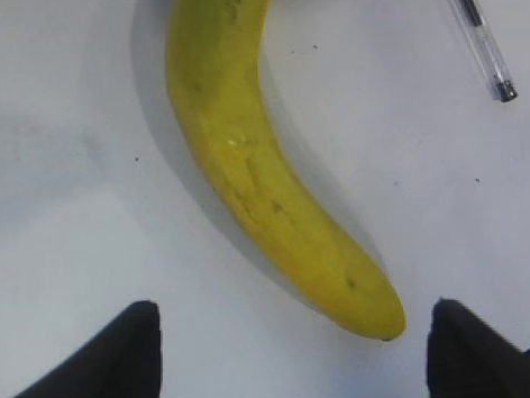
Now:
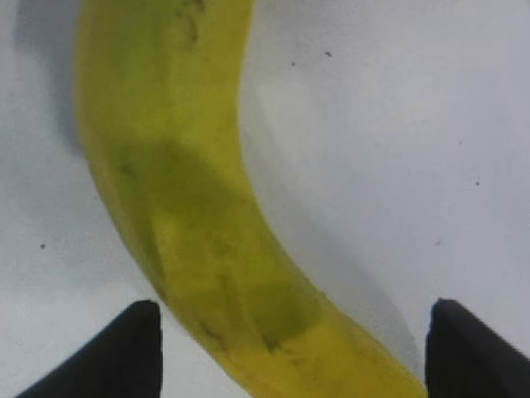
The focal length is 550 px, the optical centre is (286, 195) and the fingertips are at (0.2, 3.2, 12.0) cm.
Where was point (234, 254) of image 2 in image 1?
[254, 146]
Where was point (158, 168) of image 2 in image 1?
[213, 87]
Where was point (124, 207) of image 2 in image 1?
[192, 113]
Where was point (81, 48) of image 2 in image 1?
[175, 24]
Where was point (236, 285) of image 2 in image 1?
[255, 166]
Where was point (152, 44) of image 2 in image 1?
[212, 18]
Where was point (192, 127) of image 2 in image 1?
[232, 66]
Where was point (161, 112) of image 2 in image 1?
[215, 57]
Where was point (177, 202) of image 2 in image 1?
[223, 109]
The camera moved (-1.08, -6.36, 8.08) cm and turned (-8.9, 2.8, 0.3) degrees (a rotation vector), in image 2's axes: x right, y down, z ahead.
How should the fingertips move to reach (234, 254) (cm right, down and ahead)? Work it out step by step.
In image 1: (254, 146)
Lens distortion: small
Without the rotation = (254, 146) rotated by (8.9, -2.8, -0.3) degrees = (225, 58)
Disparity in y = 58 - 254 = -196 px
Pixels from centre = 58 - 195 = -137 px
Depth = (focal length * move down - pixels from centre * move ahead) / disparity = (550 * (-6.36) - (-137) * 8.08) / (-196) = (-3498 - (-1106.96)) / (-196) = -2391.04 / (-196) = 12.2 cm
Right of the camera = (x - centre x) * depth / focal length = (234 - 286) * 12.2 / 550 = -1.2 cm
Down from the camera = (y - centre y) * depth / focal length = (254 - 195) * 12.2 / 550 = 1.3 cm
From the fingertips = (right, down, depth) - fingertips = (-1.2, 1.3, 12.2) - (0.2, 3.2, 12.0) = (-1.4, -1.9, 0.2) cm
Between the fingers? maybe
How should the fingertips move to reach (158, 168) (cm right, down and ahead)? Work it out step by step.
In image 1: (213, 87)
Lens distortion: small
Without the rotation = (213, 87) rotated by (8.9, -2.8, -0.3) degrees = (181, -6)
Disparity in y = -6 - 168 = -174 px
Pixels from centre = -6 - 195 = -201 px
Depth = (focal length * move down - pixels from centre * move ahead) / disparity = (550 * (-6.36) - (-201) * 8.08) / (-174) = (-3498 - (-1624.08)) / (-174) = -1873.92 / (-174) = 10.8 cm
Right of the camera = (x - centre x) * depth / focal length = (158 - 286) * 10.8 / 550 = -2.5 cm
Down from the camera = (y - centre y) * depth / focal length = (168 - 195) * 10.8 / 550 = -0.5 cm
From the fingertips = (right, down, depth) - fingertips = (-2.5, -0.5, 10.8) - (0.2, 3.2, 12.0) = (-2.7, -3.7, -1.2) cm
Between the fingers? no
